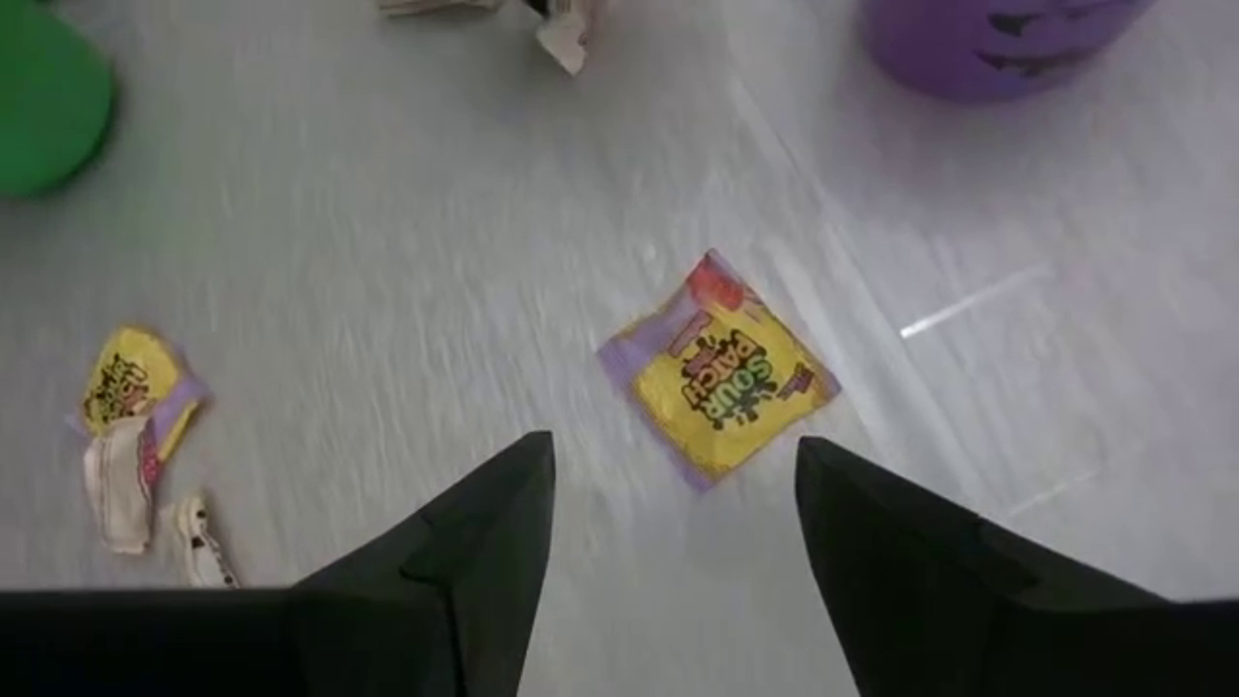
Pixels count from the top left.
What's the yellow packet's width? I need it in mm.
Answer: 73
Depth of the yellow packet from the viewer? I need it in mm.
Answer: 268
